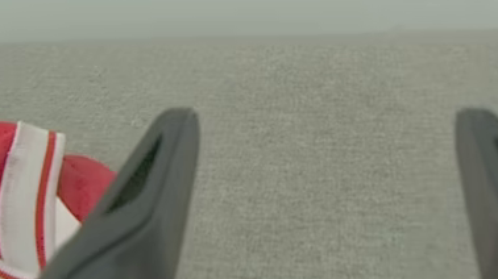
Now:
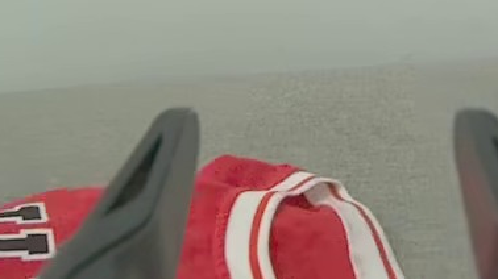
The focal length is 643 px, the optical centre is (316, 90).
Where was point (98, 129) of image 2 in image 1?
[72, 85]
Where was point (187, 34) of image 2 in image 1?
out of view
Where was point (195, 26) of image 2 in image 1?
out of view
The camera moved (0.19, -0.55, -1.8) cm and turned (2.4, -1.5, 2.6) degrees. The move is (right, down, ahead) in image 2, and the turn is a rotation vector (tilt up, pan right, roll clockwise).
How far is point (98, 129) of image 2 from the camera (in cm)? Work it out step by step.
Match in image 1: (72, 85)
Lens distortion: small
Without the rotation = (72, 85) rotated by (-2.4, 1.5, -2.6) degrees = (91, 122)
Disparity in x = 91 − 98 = -7 px, too small to triangulate
Depth by eye ≈ 42.8 cm
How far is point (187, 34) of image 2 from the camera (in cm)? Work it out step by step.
Match in image 1: out of view, so can't triangulate
Depth by eye ≈ 65.2 cm
